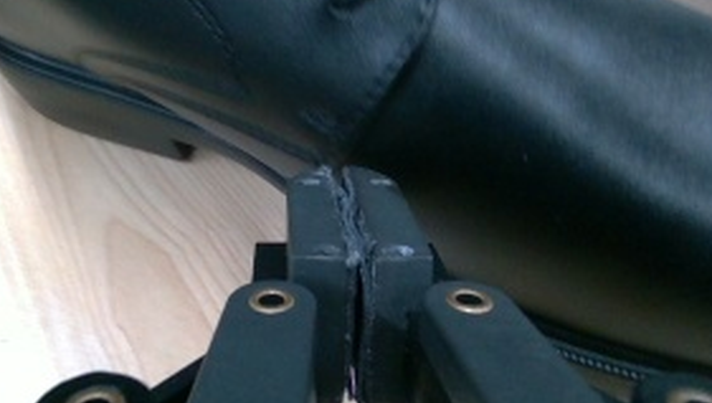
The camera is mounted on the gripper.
Find the distance between point (388,140) and the camera. (Unit: centimetres) Round it. Don't use digits. -> Twelve centimetres
Find the distance between point (143,371) and the camera. (Unit: centimetres) Round it. Don't use digits. -> Fifteen centimetres
Find the distance between point (654,92) and the camera. (Unit: centimetres) Round it. Don't use digits. -> Eleven centimetres
Find the distance between point (211,323) and the camera. (Unit: centimetres) Round it. Don't use digits. -> Fifteen centimetres
Find the distance between point (578,117) and the camera. (Unit: centimetres) Round it. Don't use digits. -> Eleven centimetres
Find the distance between point (695,120) and the camera. (Unit: centimetres) Round it. Don't use digits. -> Eleven centimetres
Does the gap between the lens and point (518,39) exceed 7 centimetres? -> Yes
How far is it from point (143,371) over to point (578,117)? (Unit: centimetres) Round it. Don't use digits. -> Twelve centimetres
